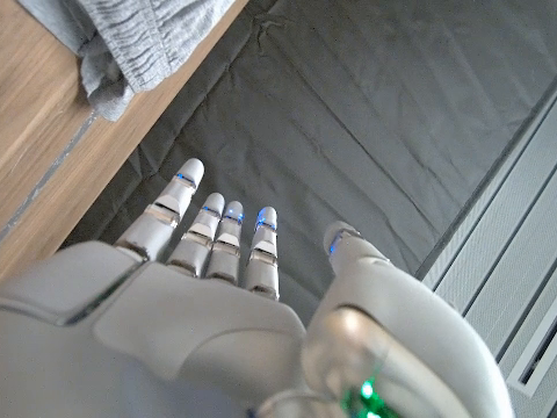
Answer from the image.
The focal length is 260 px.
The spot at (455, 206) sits 0.831 metres from the camera.
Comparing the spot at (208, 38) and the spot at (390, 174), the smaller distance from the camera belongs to the spot at (208, 38).
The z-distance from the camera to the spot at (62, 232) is 0.443 metres.
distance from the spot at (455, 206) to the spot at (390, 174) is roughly 0.243 metres
